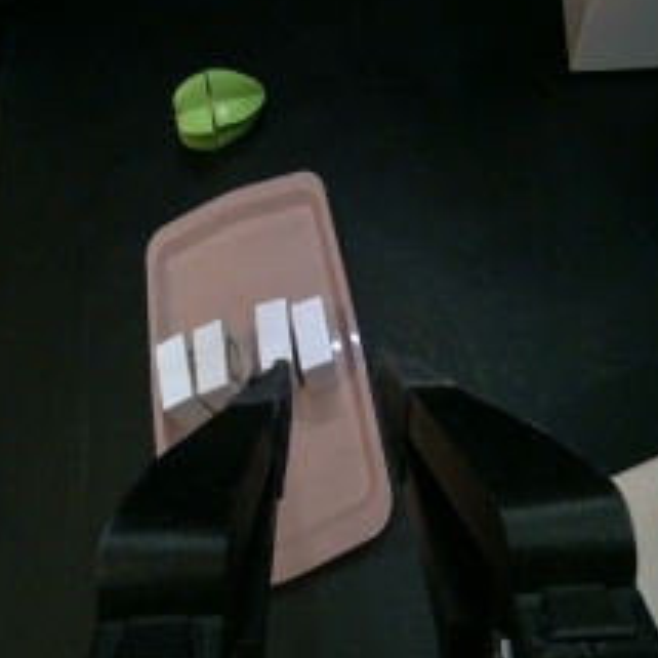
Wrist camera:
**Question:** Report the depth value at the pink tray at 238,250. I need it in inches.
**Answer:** Maybe 13.5 inches.

